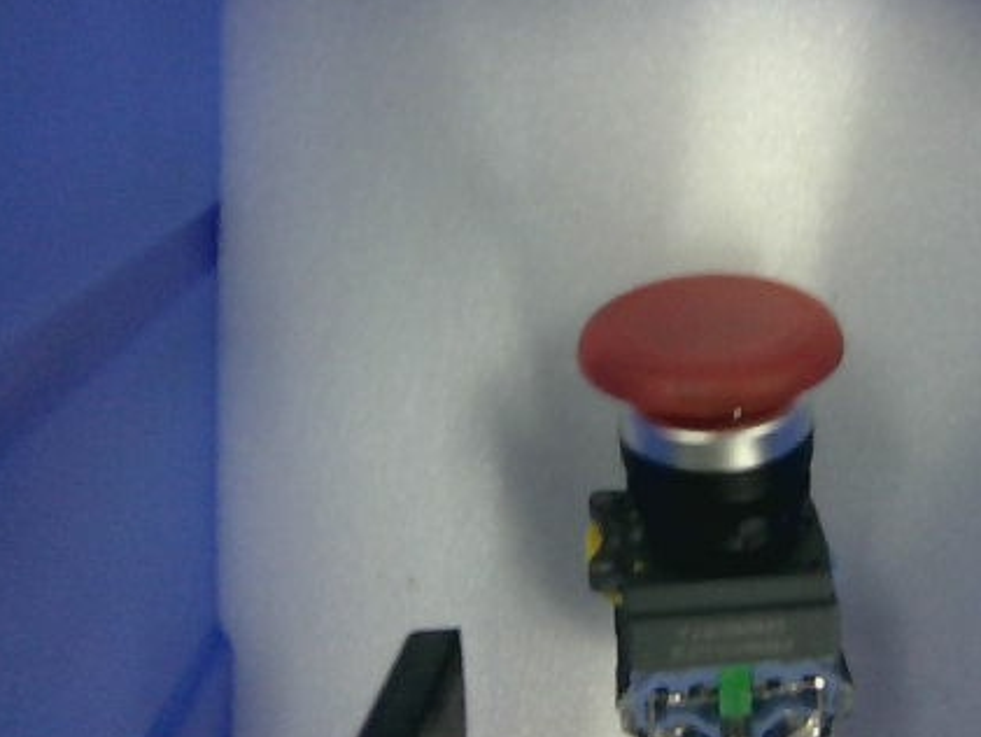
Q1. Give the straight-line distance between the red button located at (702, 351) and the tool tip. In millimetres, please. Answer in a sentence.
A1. The distance separating the red button located at (702, 351) from the fingertips is 48 mm.

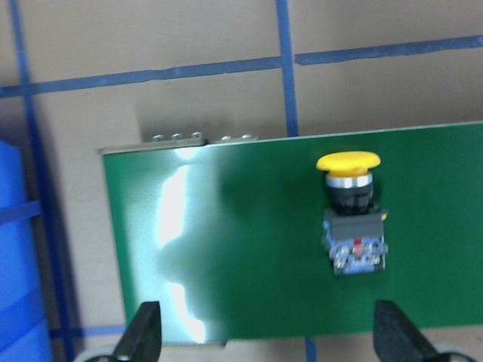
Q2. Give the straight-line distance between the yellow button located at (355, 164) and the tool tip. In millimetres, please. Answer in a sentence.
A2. The distance separating the yellow button located at (355, 164) from the fingertips is 126 mm.

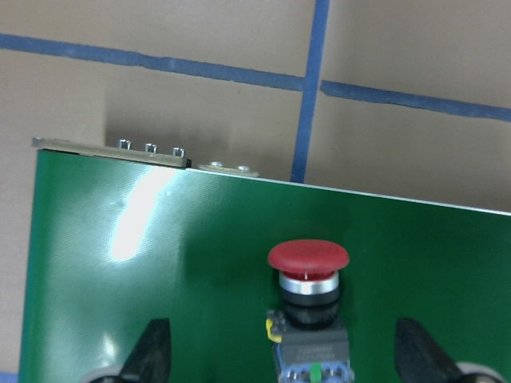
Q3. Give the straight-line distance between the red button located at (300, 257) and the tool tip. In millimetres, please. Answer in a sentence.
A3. The distance separating the red button located at (300, 257) from the fingertips is 41 mm.

